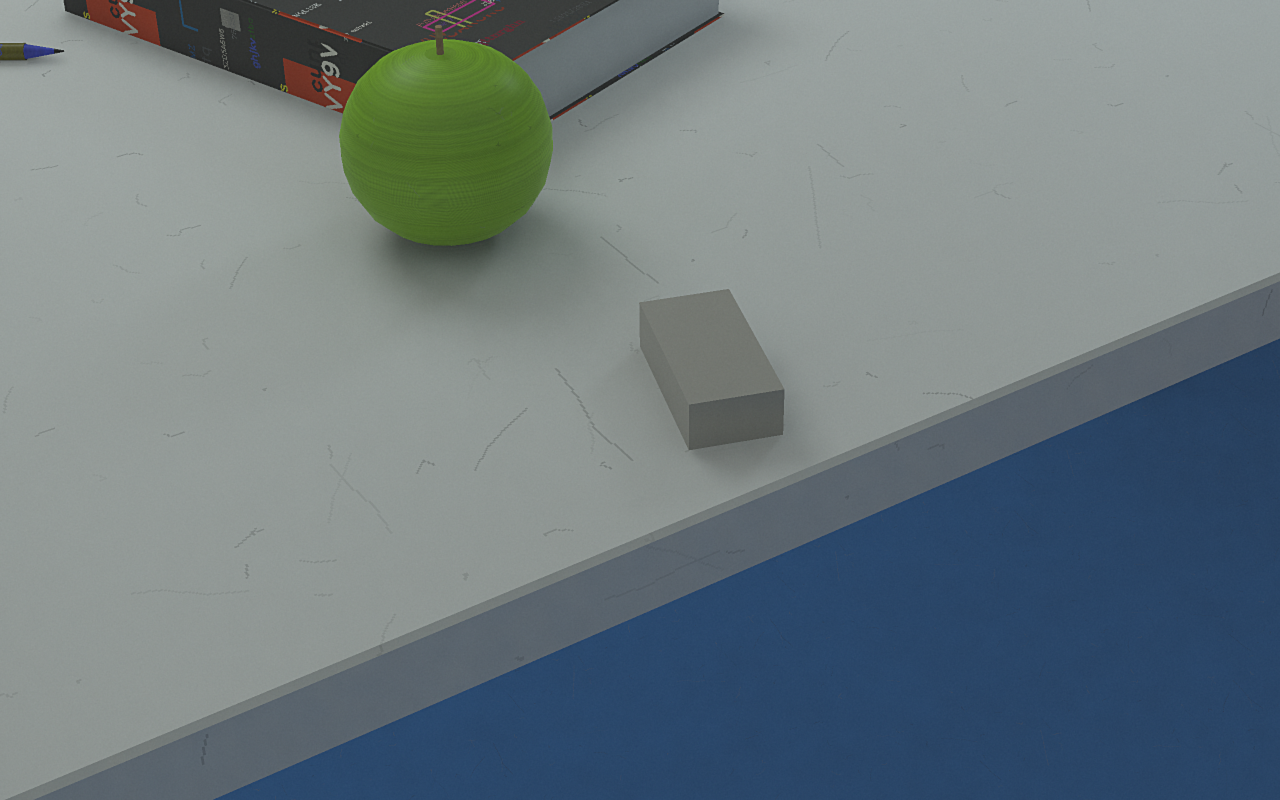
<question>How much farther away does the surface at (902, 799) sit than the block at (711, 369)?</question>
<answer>approximately 116.2 cm</answer>
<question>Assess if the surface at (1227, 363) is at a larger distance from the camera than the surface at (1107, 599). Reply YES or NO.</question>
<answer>YES</answer>
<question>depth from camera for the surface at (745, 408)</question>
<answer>approximately 67.2 cm</answer>
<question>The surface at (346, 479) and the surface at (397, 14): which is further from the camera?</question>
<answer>the surface at (397, 14)</answer>
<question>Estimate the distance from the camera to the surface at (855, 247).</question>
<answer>approximately 77.4 cm</answer>
